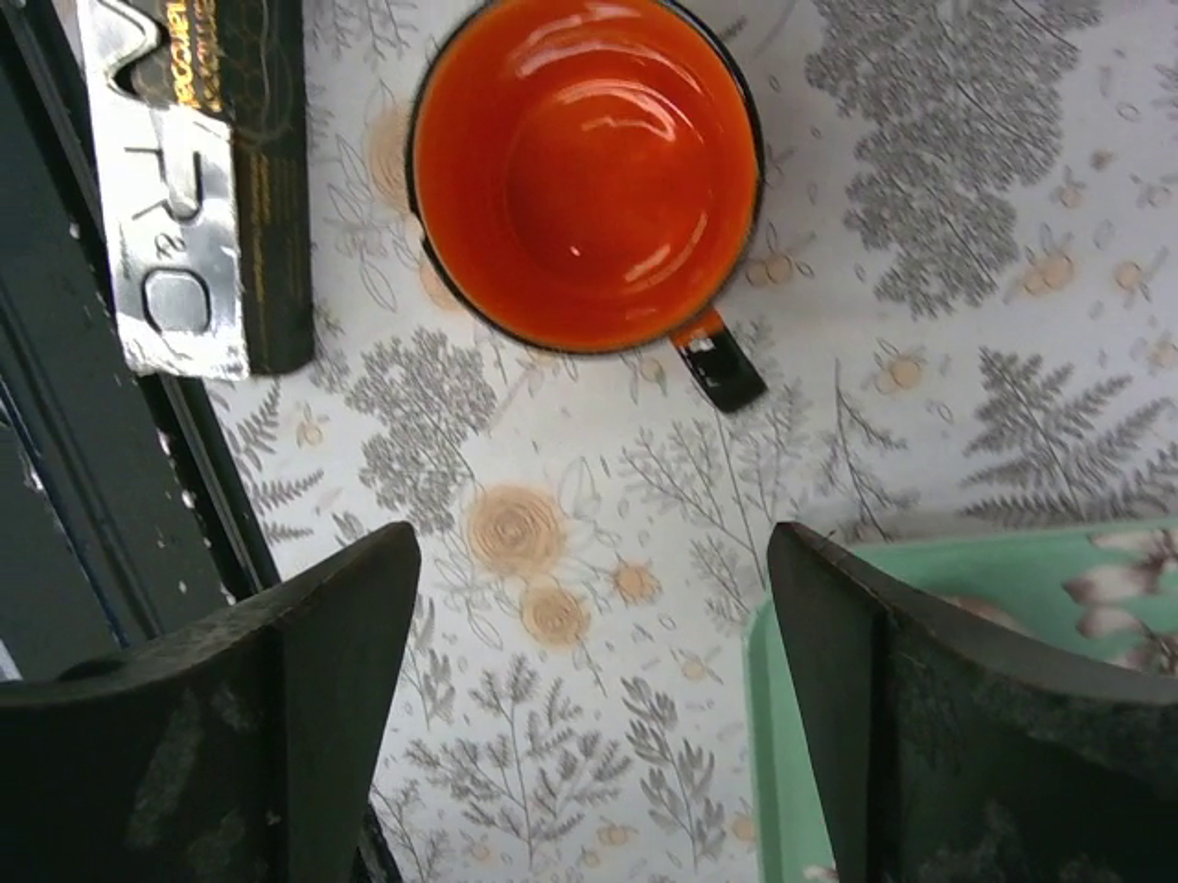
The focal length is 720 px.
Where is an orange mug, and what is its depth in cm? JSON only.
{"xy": [586, 157], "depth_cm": 24.5}
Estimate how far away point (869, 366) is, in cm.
26.6
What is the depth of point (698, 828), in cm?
33.6
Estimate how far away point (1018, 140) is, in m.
0.24
